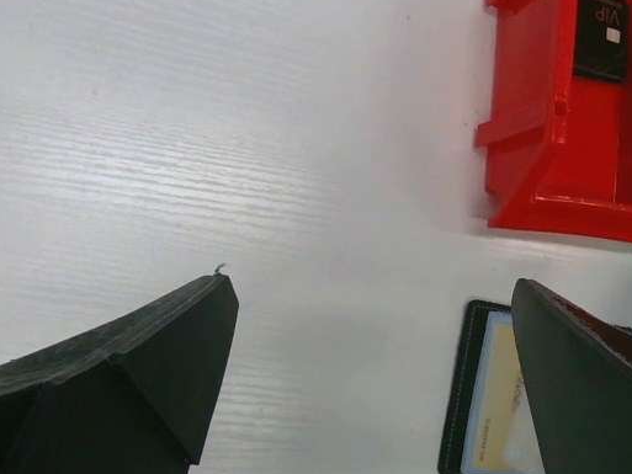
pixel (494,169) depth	30.3cm.
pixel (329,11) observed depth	29.7cm.
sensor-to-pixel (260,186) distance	28.7cm.
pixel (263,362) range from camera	28.5cm.
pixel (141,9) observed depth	27.6cm.
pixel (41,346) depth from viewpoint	26.4cm.
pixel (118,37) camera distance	27.4cm.
